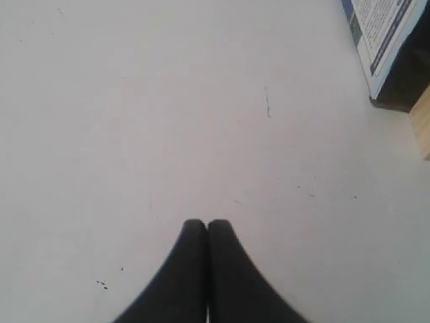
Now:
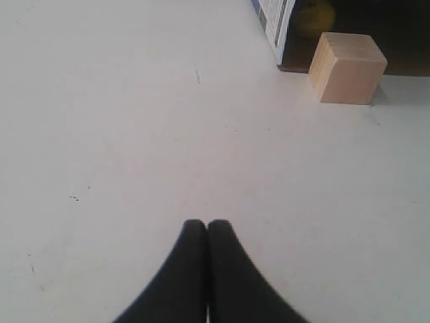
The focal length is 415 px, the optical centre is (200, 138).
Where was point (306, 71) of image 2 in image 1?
[407, 110]
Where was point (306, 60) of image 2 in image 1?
[409, 95]
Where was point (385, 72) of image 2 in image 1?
out of view
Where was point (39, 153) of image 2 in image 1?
[67, 206]
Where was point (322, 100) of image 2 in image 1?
[428, 157]
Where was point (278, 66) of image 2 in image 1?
[372, 100]
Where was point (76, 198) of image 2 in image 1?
[104, 283]
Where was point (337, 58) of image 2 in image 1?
out of view
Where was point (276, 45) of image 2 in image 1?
[372, 72]
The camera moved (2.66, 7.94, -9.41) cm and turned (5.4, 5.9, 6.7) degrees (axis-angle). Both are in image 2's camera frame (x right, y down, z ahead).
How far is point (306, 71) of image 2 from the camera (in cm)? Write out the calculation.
Same point in image 1: (407, 110)
Lens distortion: small
With the camera's turn undone = (407, 110) rotated by (-5.4, -5.9, -6.7) degrees = (353, 129)
Disparity in y = 129 - 71 = 58 px
Pixels from centre = 129 - 138 = -9 px
Depth = (focal length * move down - pixels from centre * move ahead) / disparity = (415 * 7.94 - (-9) * (-9.41)) / 58 = (3295.1 - 84.69) / 58 = 3210.41 / 58 = 55.4 cm
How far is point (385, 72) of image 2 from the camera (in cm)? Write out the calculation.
Same point in image 1: out of view, so can't triangulate
Depth: about 57.2 cm
